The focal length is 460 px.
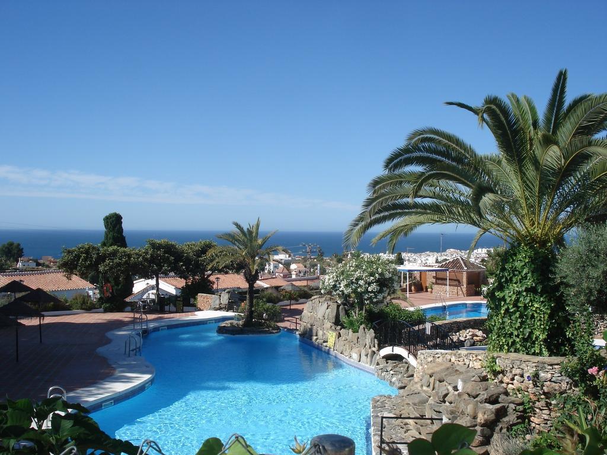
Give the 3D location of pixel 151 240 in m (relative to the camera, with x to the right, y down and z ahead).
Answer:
(-9.05, 0.76, 27.44)

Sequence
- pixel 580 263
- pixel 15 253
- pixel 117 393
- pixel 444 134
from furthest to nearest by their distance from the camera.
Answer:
pixel 15 253 > pixel 117 393 > pixel 444 134 > pixel 580 263

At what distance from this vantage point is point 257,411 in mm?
11867

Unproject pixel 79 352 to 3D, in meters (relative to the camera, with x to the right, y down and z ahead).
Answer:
(-7.79, 4.35, 16.02)

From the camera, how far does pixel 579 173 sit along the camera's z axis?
9312mm

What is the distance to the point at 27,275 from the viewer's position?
35.1 m

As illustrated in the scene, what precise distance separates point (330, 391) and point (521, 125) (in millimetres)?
8847

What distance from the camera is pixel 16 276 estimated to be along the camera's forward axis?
112ft

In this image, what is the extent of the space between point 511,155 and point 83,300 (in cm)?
2431

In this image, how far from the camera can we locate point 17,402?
2436mm

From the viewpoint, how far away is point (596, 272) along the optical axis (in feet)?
26.8

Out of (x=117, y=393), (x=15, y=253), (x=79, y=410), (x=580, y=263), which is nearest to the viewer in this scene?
(x=79, y=410)

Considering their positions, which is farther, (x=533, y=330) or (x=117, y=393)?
(x=117, y=393)

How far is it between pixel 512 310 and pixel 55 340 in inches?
649

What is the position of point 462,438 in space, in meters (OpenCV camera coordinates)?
(0.54, 0.72, 1.58)

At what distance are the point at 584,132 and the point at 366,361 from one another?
9829 mm

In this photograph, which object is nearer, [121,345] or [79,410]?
[79,410]

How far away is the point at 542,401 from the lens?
28.3 ft

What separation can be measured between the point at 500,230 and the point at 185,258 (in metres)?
21.4

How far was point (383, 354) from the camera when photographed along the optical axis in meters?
15.6

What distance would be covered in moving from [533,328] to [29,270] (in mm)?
53539

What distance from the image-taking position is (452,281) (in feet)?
108

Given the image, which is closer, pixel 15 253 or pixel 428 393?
pixel 428 393
